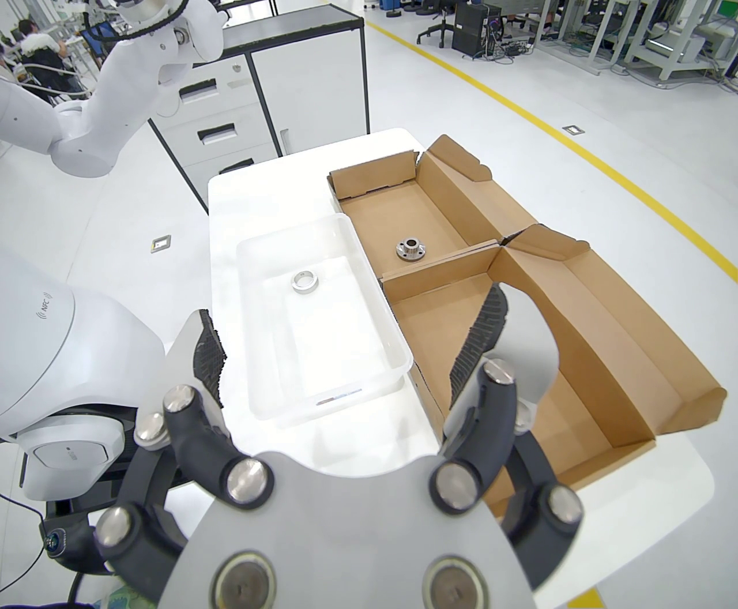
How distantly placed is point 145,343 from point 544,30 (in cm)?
498.9

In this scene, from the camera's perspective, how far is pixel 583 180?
1.615 m

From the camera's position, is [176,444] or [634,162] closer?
[176,444]

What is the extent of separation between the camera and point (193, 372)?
8.9cm

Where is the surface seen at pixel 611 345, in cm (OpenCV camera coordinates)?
(36.6, 7.6, 37.7)

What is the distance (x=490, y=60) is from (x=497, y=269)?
11.800ft

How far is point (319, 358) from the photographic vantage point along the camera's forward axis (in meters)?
0.441

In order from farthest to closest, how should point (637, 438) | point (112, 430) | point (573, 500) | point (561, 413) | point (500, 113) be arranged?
point (500, 113)
point (112, 430)
point (561, 413)
point (637, 438)
point (573, 500)

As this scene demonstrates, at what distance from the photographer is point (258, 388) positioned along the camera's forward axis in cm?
35.5

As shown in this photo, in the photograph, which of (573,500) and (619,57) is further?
(619,57)

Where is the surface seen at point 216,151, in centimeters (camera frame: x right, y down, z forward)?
(-51.0, -51.4, 99.8)

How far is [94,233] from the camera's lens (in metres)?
1.723

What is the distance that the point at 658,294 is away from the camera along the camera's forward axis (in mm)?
1153

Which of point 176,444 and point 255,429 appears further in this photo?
point 255,429

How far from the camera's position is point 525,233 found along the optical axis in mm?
450

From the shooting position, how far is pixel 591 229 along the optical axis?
140.4 centimetres

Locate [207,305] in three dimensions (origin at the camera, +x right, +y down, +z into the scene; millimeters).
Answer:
(-694, 60, 1292)

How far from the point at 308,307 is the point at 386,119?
232.8 cm

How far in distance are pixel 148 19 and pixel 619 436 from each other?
776mm

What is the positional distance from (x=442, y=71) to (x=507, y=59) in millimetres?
788

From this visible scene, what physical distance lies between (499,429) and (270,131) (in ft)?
3.867

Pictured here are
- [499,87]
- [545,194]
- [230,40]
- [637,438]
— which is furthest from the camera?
[499,87]

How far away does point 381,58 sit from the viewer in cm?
312.2
